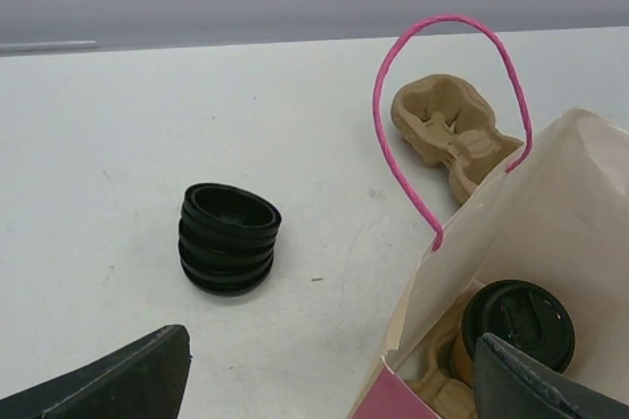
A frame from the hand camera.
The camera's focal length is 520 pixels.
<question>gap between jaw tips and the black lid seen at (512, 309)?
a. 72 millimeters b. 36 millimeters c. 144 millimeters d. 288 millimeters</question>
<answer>d</answer>
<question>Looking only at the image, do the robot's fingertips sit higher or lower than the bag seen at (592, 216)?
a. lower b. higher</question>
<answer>a</answer>
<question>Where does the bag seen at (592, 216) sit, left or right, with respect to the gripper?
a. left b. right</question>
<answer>b</answer>
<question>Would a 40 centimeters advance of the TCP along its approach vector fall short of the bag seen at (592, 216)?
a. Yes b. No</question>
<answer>b</answer>
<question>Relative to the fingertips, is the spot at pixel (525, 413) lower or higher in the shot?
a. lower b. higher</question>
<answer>a</answer>
